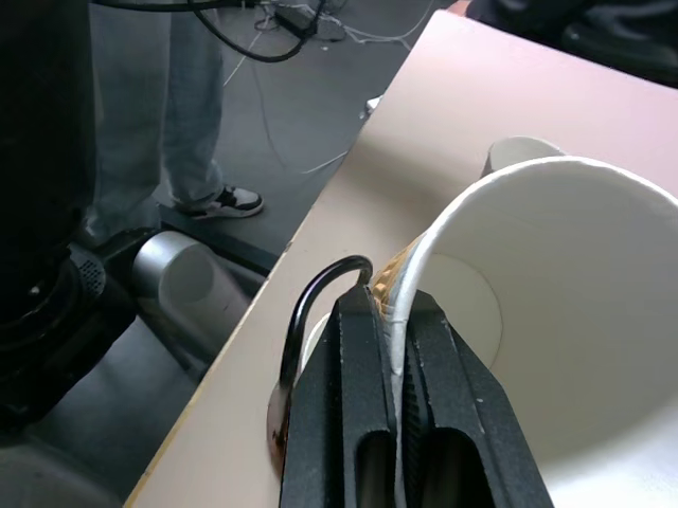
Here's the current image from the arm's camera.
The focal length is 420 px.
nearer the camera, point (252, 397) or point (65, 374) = Point (252, 397)
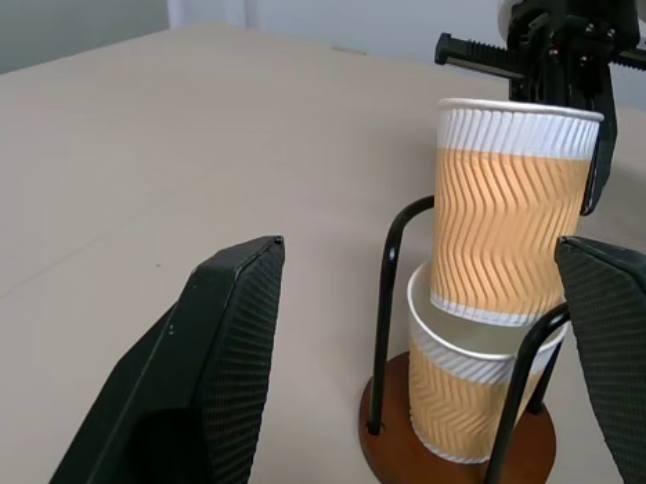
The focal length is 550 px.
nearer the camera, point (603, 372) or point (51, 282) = Point (603, 372)
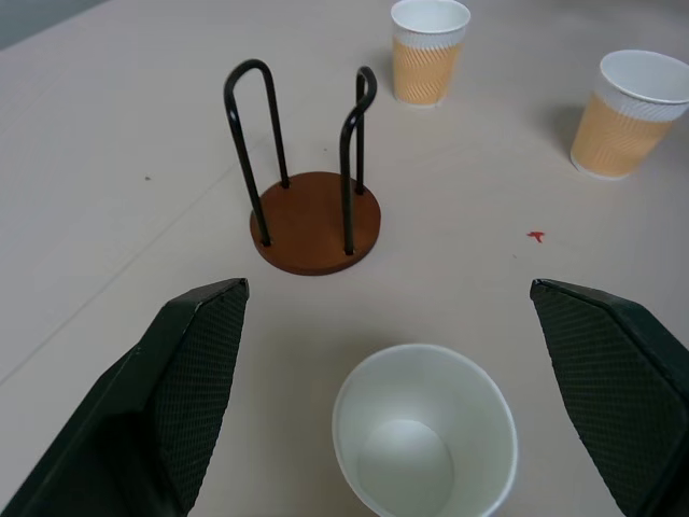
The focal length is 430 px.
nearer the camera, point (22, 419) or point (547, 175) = Point (22, 419)
